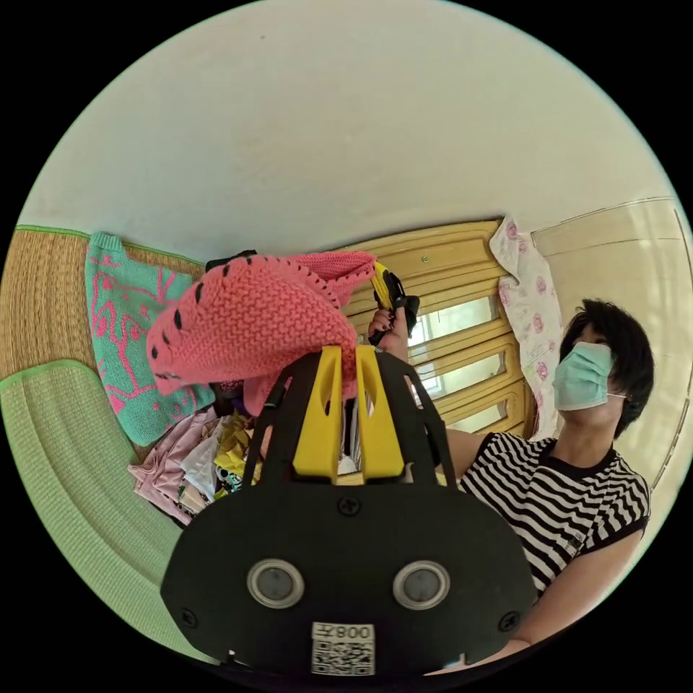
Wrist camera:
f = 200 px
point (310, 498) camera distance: 48 millimeters
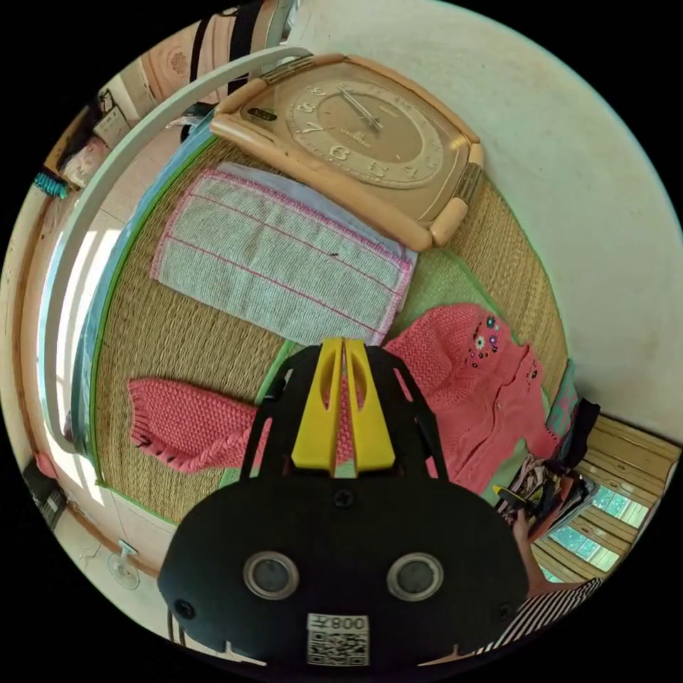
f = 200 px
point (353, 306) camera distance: 181 millimeters
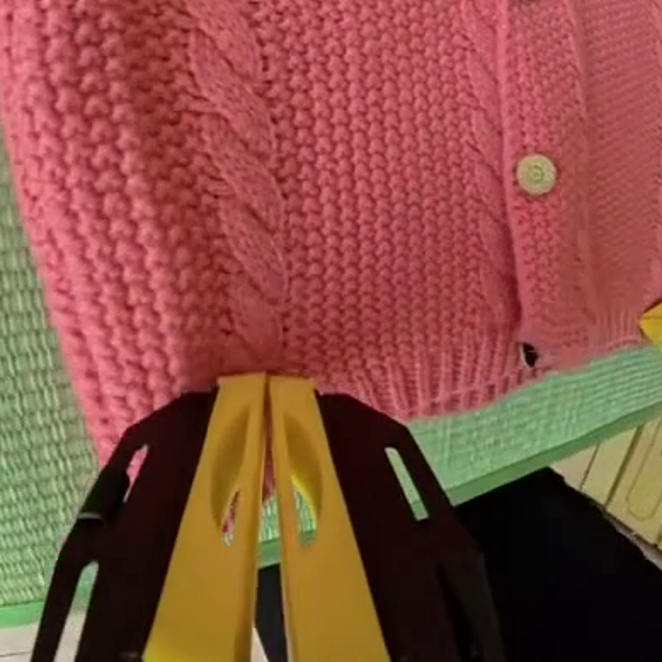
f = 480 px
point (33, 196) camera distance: 107 millimeters
